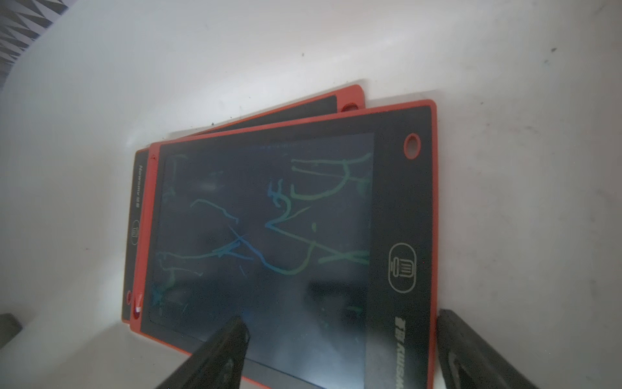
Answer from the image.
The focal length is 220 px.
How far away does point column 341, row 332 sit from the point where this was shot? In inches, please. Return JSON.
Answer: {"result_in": 3.9}
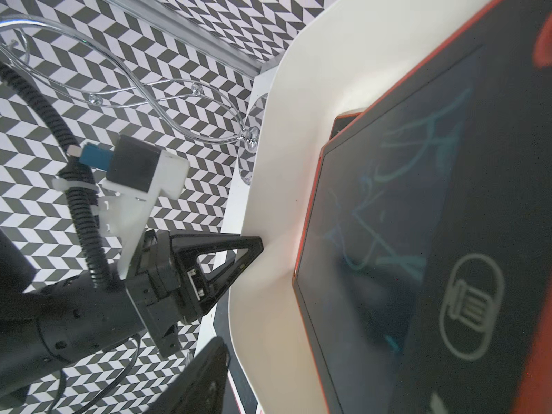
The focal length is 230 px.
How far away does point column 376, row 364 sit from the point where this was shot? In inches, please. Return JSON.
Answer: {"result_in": 4.6}
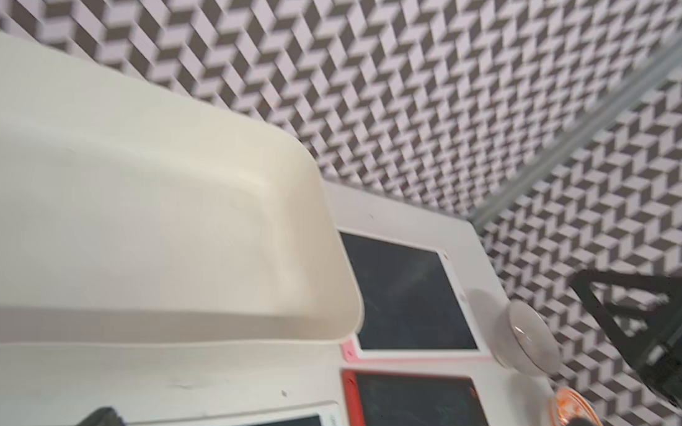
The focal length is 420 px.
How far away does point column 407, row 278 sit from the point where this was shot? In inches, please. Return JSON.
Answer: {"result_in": 26.0}
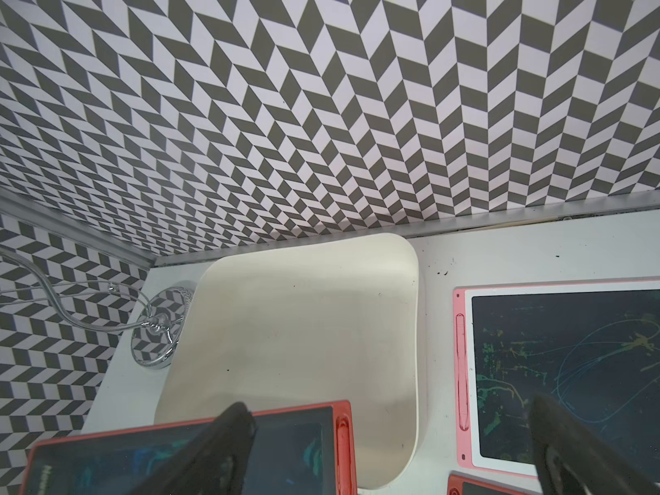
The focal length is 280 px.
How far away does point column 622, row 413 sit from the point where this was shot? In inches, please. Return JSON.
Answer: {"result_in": 9.1}
